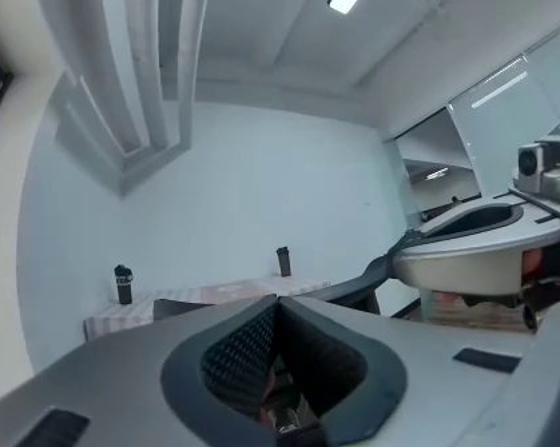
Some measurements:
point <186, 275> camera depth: 1.4 meters.
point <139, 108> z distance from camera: 1.0 meters.
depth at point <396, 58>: 2.1 meters.
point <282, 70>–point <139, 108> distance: 2.1 meters.
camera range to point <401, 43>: 1.9 meters.
